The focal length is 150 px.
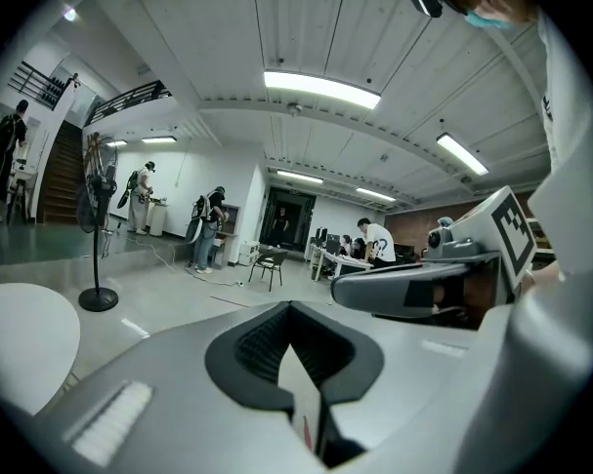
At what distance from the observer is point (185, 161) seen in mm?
2774

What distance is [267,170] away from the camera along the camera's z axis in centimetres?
398.5

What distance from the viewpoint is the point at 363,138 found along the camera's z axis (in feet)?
7.120

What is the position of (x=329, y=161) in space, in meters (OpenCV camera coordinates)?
(0.816, -1.826, 3.284)

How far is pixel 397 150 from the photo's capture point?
2212mm

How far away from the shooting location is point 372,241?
214.2cm

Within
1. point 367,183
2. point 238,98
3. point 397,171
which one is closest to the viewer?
point 238,98

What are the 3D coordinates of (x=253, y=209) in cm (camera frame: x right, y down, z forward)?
(-108.8, -70.6, 359.8)

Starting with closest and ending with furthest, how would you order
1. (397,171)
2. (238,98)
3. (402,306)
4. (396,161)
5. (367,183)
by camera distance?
(402,306)
(238,98)
(396,161)
(397,171)
(367,183)

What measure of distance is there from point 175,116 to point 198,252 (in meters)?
2.762

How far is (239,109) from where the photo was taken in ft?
5.512

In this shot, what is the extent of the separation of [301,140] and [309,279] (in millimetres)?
3028

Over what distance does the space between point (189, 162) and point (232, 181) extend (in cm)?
132.6

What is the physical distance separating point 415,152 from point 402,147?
294 millimetres

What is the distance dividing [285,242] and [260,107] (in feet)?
11.255

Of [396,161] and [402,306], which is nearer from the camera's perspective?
[402,306]

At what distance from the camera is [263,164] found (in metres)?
3.473

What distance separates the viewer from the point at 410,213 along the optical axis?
13.659 feet

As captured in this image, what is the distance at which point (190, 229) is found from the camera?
83.94 inches

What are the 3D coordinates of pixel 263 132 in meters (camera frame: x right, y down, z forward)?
(-0.647, -2.100, 2.512)

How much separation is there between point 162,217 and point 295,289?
319.7 centimetres

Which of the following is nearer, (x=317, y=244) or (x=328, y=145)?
(x=328, y=145)

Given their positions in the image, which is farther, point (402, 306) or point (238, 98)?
point (238, 98)
